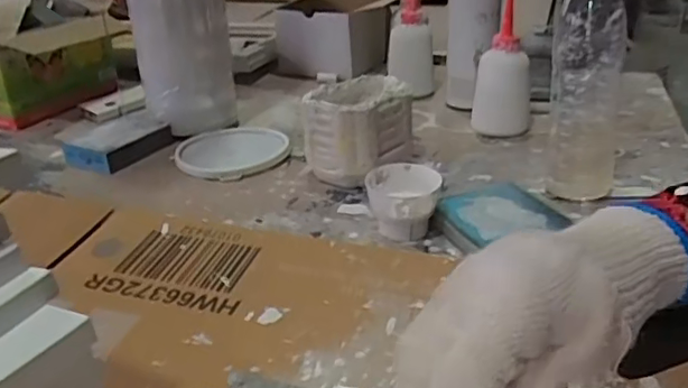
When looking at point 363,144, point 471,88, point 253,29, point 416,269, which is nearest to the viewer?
point 416,269

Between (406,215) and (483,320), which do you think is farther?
(406,215)

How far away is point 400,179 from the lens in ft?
1.836

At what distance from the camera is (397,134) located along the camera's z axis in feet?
2.063

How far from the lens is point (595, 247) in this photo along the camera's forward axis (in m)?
0.264

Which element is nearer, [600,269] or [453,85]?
[600,269]

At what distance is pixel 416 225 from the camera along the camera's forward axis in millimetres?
528

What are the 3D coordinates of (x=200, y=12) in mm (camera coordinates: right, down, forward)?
(-161, -202, 713)

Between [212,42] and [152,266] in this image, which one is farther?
[212,42]

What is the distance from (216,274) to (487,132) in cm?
38.8

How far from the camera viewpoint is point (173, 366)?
1.307ft

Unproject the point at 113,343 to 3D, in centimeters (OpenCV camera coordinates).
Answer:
(-15.0, 9.7, 41.4)

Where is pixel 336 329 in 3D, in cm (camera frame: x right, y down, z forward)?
(-0.5, 9.0, 42.6)

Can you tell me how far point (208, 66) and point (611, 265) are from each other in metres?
0.576

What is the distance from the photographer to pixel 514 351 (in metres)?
0.232

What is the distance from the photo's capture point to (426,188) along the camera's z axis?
1.802 ft

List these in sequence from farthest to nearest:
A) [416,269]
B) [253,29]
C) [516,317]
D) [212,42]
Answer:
[253,29], [212,42], [416,269], [516,317]

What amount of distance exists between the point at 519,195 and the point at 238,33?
27.04 inches

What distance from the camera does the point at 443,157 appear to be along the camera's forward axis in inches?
27.42

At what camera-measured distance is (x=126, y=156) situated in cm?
68.7

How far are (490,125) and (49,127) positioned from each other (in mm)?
539

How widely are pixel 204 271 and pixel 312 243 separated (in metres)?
0.087

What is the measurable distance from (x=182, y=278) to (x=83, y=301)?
0.070 metres
